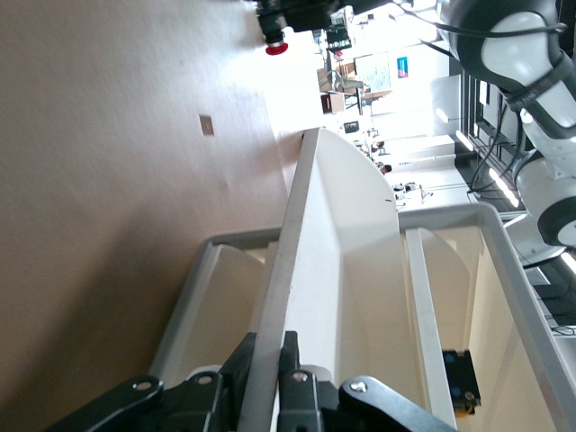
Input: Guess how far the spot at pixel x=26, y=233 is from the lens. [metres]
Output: about 0.194 m
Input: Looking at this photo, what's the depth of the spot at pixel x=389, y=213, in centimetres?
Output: about 31.3 cm
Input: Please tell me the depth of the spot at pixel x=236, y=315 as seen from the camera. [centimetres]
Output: about 37.1 cm
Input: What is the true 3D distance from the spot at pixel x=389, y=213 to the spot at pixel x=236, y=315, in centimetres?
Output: about 19.0 cm
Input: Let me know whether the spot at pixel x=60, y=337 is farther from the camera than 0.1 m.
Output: yes
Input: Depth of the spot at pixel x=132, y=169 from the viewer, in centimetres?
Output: about 28.4 cm
